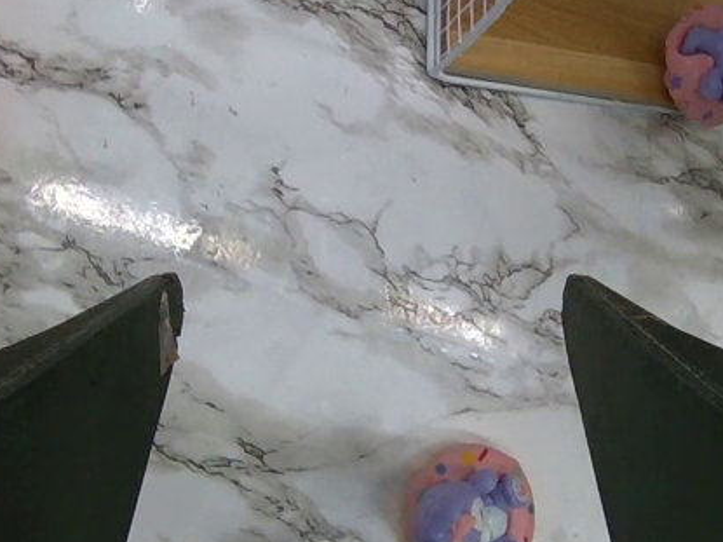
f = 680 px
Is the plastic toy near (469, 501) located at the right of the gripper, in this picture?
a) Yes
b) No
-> a)
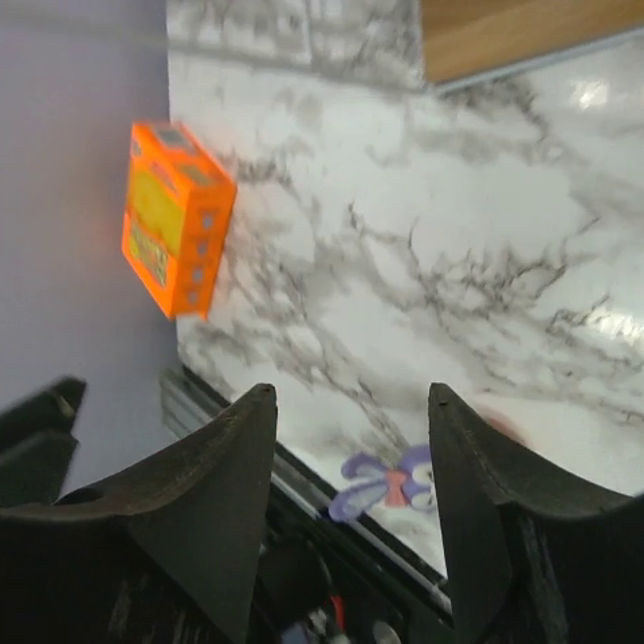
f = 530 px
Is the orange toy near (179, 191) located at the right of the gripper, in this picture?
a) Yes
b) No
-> b)
